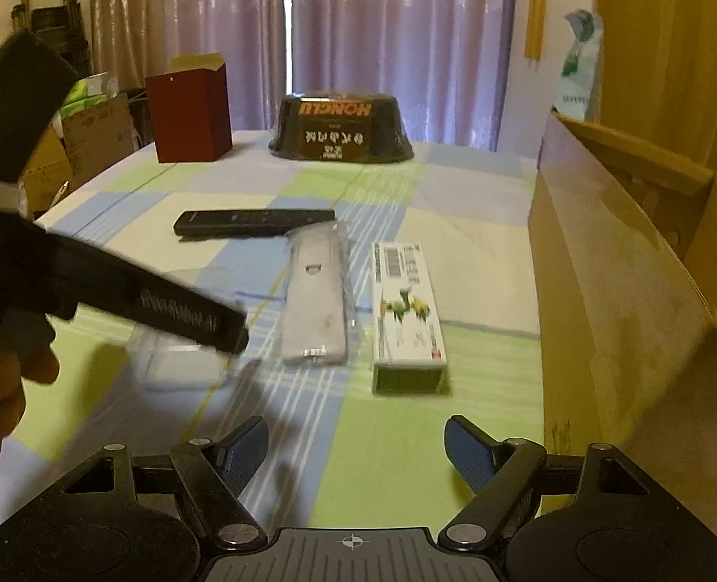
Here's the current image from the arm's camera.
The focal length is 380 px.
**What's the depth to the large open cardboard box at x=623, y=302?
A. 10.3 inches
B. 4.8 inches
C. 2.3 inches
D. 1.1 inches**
B.

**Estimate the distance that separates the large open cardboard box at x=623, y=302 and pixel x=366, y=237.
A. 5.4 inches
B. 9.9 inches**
B.

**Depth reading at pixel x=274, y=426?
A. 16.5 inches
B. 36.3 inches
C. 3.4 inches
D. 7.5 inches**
D.

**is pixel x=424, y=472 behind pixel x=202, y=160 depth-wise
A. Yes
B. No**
B.

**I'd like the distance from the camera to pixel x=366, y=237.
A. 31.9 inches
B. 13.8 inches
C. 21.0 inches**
B.

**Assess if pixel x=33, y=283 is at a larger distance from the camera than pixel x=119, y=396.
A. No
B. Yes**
A.

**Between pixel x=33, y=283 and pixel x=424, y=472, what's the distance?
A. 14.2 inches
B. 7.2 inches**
B.

